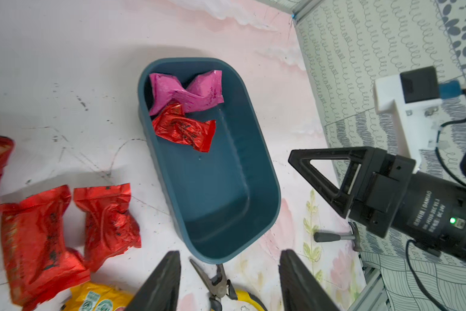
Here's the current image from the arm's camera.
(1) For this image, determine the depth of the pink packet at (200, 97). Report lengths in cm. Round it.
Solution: 28 cm
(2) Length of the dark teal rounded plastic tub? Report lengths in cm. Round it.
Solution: 24 cm
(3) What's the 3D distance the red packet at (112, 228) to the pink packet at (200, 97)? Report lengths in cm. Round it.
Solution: 18 cm
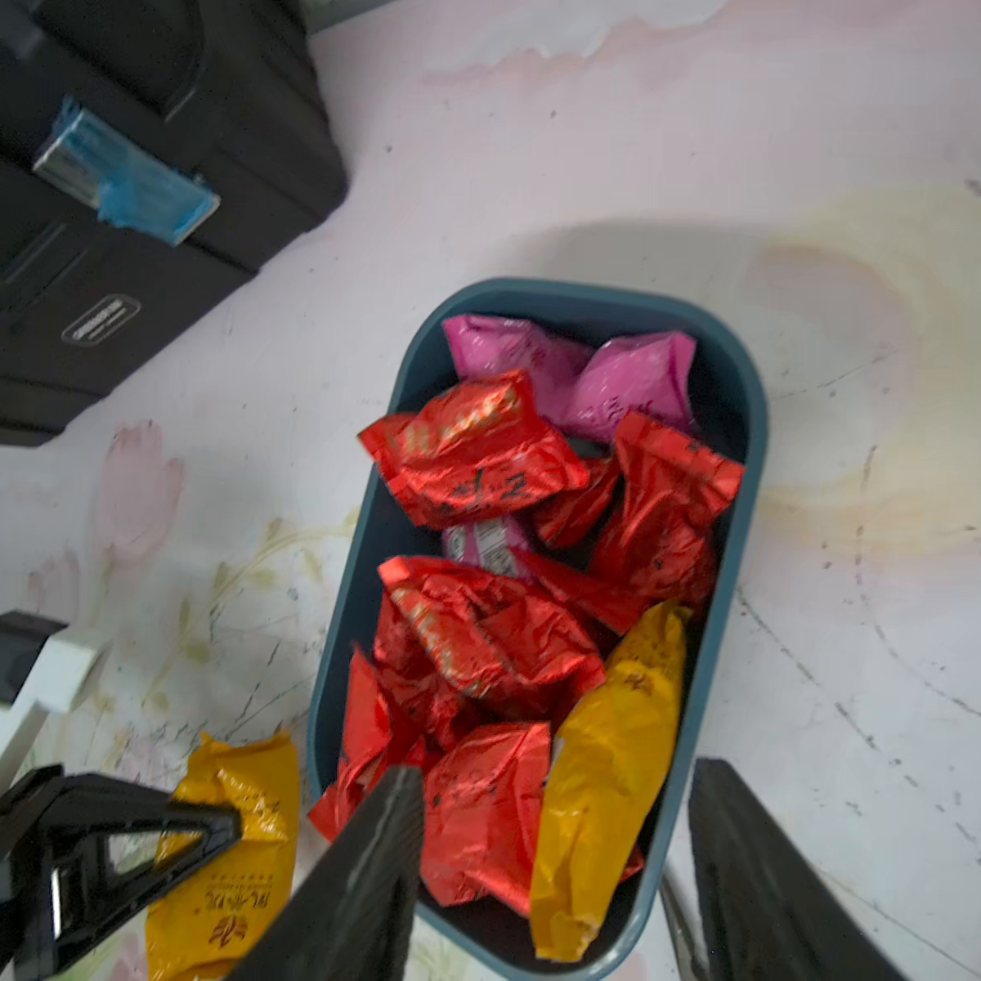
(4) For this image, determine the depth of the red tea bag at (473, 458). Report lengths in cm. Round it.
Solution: 23 cm
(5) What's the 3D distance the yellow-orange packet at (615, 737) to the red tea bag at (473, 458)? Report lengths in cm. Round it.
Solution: 12 cm
